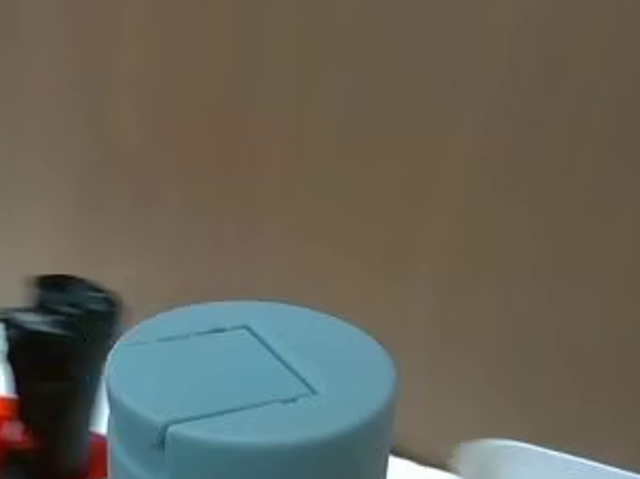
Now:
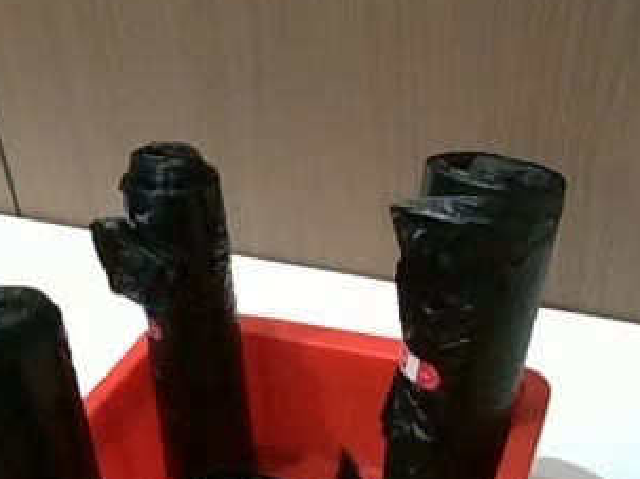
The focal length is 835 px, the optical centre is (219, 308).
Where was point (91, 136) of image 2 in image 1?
out of view
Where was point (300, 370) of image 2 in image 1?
out of view
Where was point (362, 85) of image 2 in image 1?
[63, 187]
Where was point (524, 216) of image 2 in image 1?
[92, 331]
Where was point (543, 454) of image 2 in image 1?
out of view
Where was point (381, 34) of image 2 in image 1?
[79, 151]
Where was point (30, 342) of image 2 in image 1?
out of view
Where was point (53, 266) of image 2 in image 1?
out of view
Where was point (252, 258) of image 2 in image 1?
out of view
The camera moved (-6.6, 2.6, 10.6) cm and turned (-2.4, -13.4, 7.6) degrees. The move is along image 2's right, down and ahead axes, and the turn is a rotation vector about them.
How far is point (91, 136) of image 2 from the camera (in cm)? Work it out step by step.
Same point in image 1: out of view, so can't triangulate
Depth by eye: about 60.5 cm
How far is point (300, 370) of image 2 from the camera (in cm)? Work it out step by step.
Same point in image 1: out of view, so can't triangulate
Depth by eye: about 37.9 cm
